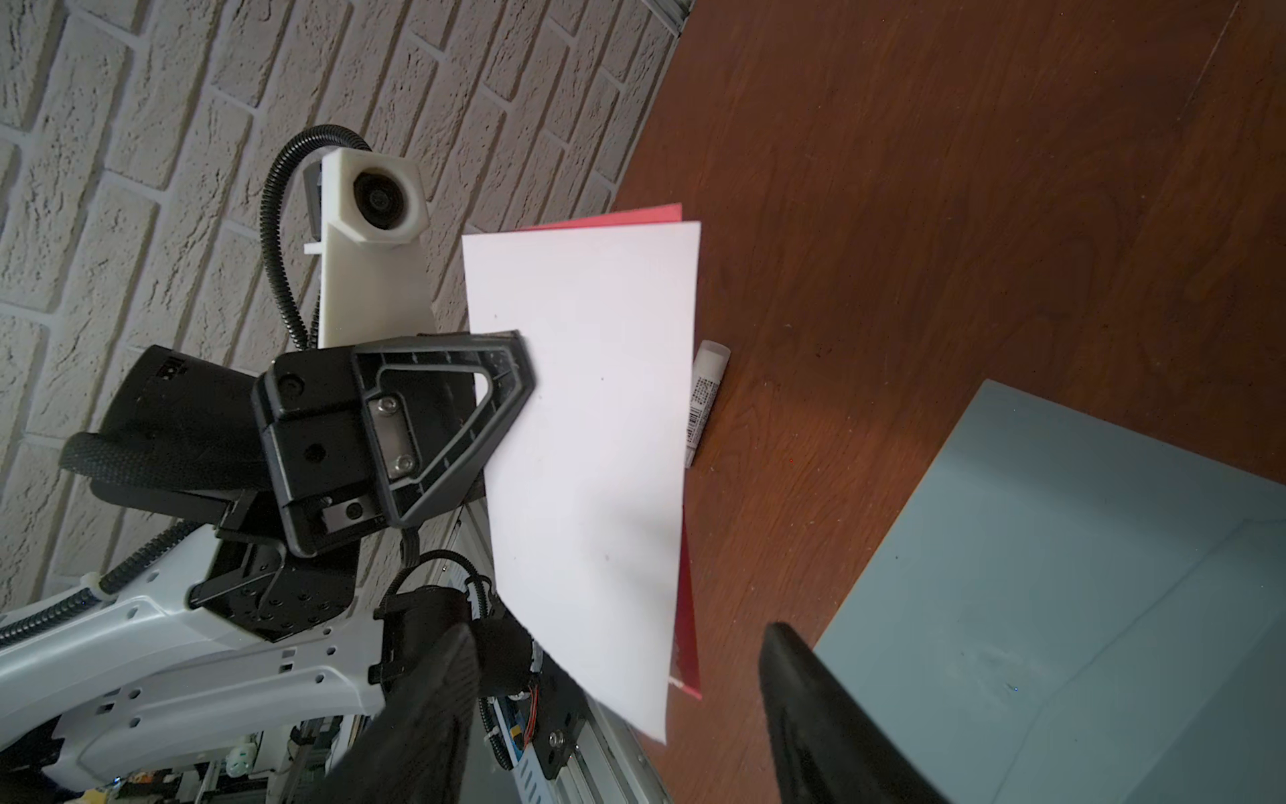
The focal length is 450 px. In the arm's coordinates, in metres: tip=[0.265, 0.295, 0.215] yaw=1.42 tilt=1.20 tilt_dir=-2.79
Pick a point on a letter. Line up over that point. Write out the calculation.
Letter: pixel (592, 453)
Where the gripper would land: (952, 646)
Gap right in the picture ≈ -0.012 m
Gap up in the picture ≈ 0.045 m
Picture right, in the arm's axes = (cos(yaw), sin(yaw)) = (cos(1.42), sin(1.42)) = (0.150, 0.989)
Picture up, in the arm's axes = (-sin(yaw), cos(yaw)) = (-0.989, 0.150)
Move = gap right × picture right + gap up × picture up = -0.012 × (0.150, 0.989) + 0.045 × (-0.989, 0.150) = (-0.046, -0.005) m
New position = tip + move = (0.265, 0.295) + (-0.046, -0.005) = (0.219, 0.290) m
Length of the move = √((-0.046)² + (-0.005)²) = 0.046 m
Lined up already (within 0.02 m)? 0.046 ≥ 0.02, so no
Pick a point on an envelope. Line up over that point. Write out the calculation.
Envelope: pixel (1043, 592)
Where the gripper would land: (952, 646)
Gap right in the picture ≈ 0.040 m
Gap up in the picture ≈ 0.019 m
Picture right, in the arm's axes = (cos(yaw), sin(yaw)) = (cos(1.42), sin(1.42)) = (0.150, 0.989)
Picture up, in the arm's axes = (-sin(yaw), cos(yaw)) = (-0.989, 0.150)
Move = gap right × picture right + gap up × picture up = 0.040 × (0.150, 0.989) + 0.019 × (-0.989, 0.150) = (-0.013, 0.042) m
New position = tip + move = (0.265, 0.295) + (-0.013, 0.042) = (0.252, 0.337) m
Length of the move = √((-0.013)² + 0.042²) = 0.044 m
Lined up already (within 0.02 m)? 0.044 ≥ 0.02, so no
